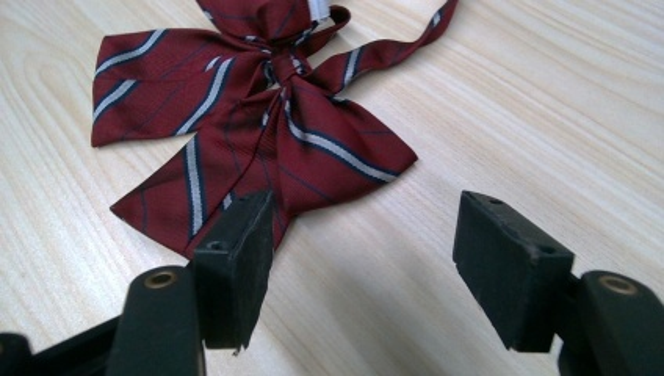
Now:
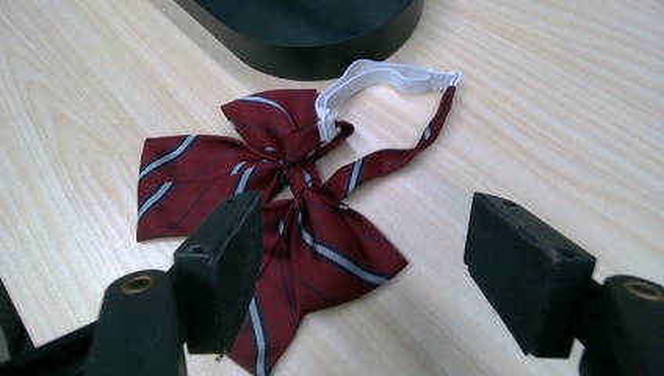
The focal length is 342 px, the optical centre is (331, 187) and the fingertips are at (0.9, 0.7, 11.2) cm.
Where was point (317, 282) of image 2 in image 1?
[309, 178]
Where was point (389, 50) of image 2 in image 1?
out of view
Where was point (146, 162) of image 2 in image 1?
[103, 58]
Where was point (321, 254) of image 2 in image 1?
[314, 143]
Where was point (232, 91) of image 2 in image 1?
out of view
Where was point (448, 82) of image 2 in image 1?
out of view
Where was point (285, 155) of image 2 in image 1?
[269, 40]
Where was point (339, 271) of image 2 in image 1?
[336, 164]
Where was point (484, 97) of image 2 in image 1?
out of view
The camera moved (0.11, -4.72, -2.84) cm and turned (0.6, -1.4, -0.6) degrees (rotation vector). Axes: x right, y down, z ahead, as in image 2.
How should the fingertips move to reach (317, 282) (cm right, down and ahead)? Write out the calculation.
Match in image 1: (309, 178)
Lens distortion: small
Without the rotation = (309, 178) rotated by (-0.6, 1.4, 0.6) degrees = (317, 181)
Disparity in y = 181 - 282 = -101 px
Pixels from centre = 181 - 187 = -6 px
Depth = (focal length × move down - pixels from centre × move ahead) / disparity = (342 × (-4.72) - (-6) × (-2.84)) / (-101) = (-1614.24 - 17.04) / (-101) = -1631.28 / (-101) = 16.2 cm
Right of the camera = (x - centre x) × depth / focal length = (317 - 331) × 16.2 / 342 = -0.7 cm
Down from the camera = (y - centre y) × depth / focal length = (282 - 187) × 16.2 / 342 = 4.5 cm
Offset = (right, down, depth) - fingertips = (-0.7, 4.5, 16.2) - (0.9, 0.7, 11.2) = (-1.6, 3.8, 5.0) cm
Between the fingers? no
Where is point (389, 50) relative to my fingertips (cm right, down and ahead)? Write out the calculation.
Match in image 1: out of view, so can't triangulate
Depth by eye ≈ 22.0 cm
Right of the camera = (x - centre x) × depth / focal length = (389 - 331) × 22.0 / 342 = 3.7 cm
Down from the camera = (y - centre y) × depth / focal length = (50 - 187) × 22.0 / 342 = -8.8 cm
Offset = (right, down, depth) - fingertips = (3.7, -8.8, 22.0) - (0.9, 0.7, 11.2) = (2.8, -9.5, 10.8) cm
Between the fingers? no
